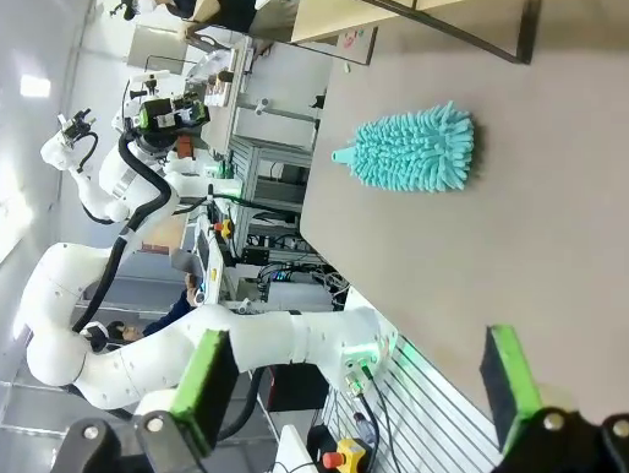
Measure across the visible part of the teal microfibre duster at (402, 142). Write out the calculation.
Real size ≈ 11.4 cm
Endpoints: (399, 115), (409, 190)
Size in the image = √((409 - 399)² + (190 - 115)²) = 76 px
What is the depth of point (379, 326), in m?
0.927
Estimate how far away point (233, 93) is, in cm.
197.8
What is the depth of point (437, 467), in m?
0.704
